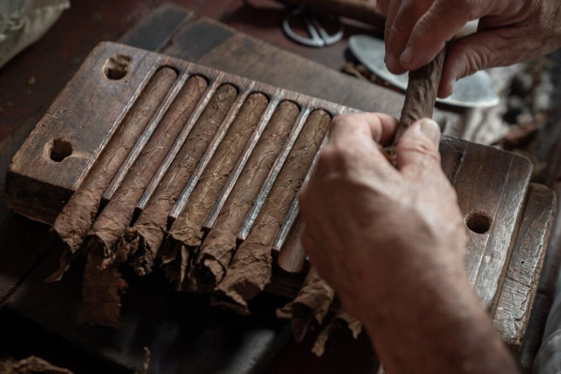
Compute the norm of the vector from the rolled cigar seen at [107, 170] to the wooden cigar mold seen at [234, 180]. Roughly is fine.
0.09 m.
Estimate how far from the lens the rolled cigar seen at [107, 170] is. Roughly is fine.
0.66 m.
What's the distance to the metal scissors from the camera position? Roughly is fine.
0.91 m.
I want to know how far the wooden cigar mold is from the camera. Roughly is fine.
0.66 m.
How far off is the surface at [360, 152] from whoever took this picture? Roughly is fine.
0.58 m.
How far is the surface at [251, 195] away from the metal scissors seen at [312, 29]? Roughly is fine.
0.30 m.
How much distance separates the camera from the surface at [251, 195]? Roughly is fine.
0.65 m.
Depth of the surface at [325, 263] from the viewer? Roughly is fine.
0.58 m.
